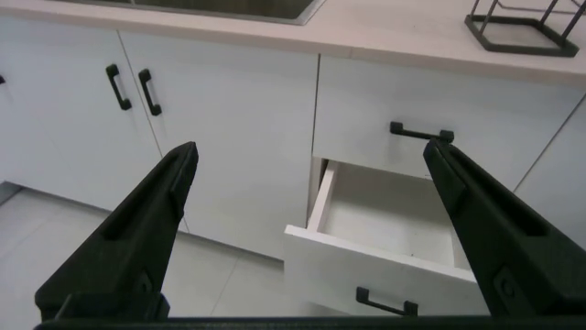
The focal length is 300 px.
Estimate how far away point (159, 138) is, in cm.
70.5
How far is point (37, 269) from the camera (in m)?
0.965
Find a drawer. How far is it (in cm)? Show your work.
Position in the image: (504, 115)
Edge pixels: (317, 109), (550, 139)
Span in the image = √((550 − 317)² + (139 − 109)²) = 235 px
Real span ≈ 37.2 cm
Distance = focal length × real span ÷ span in the image = 300 × 37.2 ÷ 235 = 47.5 cm
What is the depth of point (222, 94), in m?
0.576
